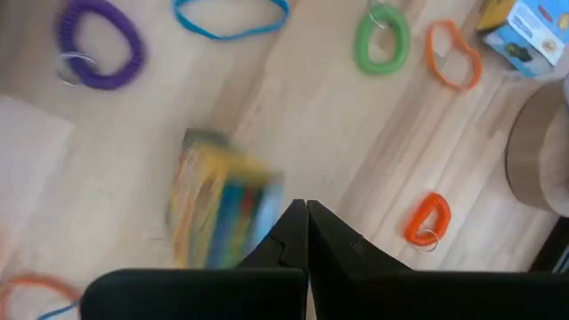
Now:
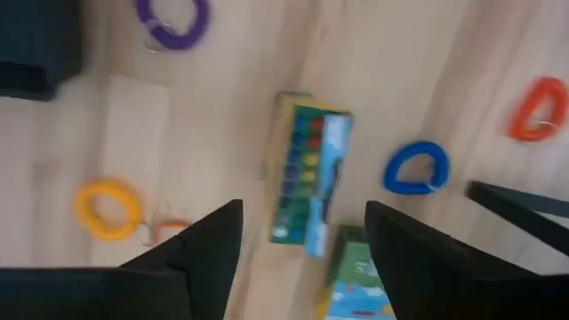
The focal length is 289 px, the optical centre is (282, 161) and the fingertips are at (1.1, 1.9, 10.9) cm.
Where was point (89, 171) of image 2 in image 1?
out of view
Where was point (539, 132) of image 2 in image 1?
[425, 239]
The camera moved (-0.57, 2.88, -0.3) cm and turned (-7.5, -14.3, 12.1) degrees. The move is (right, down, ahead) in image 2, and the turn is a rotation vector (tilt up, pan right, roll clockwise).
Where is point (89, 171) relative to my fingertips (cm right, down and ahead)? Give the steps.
In image 1: out of view, so can't triangulate
Depth: about 22.6 cm
Right of the camera: about -15.3 cm
Down from the camera: about 0.8 cm
Offset = (right, down, depth) - fingertips = (-15.3, 0.8, 22.6) - (1.1, 1.9, 10.9) = (-16.4, -1.1, 11.7) cm
Would the fingertips close on that exact spot? no
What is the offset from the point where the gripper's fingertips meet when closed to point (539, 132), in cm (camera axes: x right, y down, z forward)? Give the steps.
In image 1: (425, 239)
Lens distortion: small
Without the rotation = (425, 239) rotated by (7.5, 14.3, -12.1) degrees = (537, 165)
Parallax in y = 165 - 132 = 33 px
Pixels from centre = 165 - 161 = 4 px
Depth = (focal length * move down - pixels from centre * move ahead) / parallax = (289 * 2.88 - 4 * (-0.3)) / 33 = (832.32 - (-1.2)) / 33 = 833.52 / 33 = 25.3 cm
Right of the camera: about 22.8 cm
Down from the camera: about -2.5 cm
Offset = (right, down, depth) - fingertips = (22.8, -2.5, 25.3) - (1.1, 1.9, 10.9) = (21.7, -4.4, 14.4) cm
Would the fingertips close on that exact spot? no
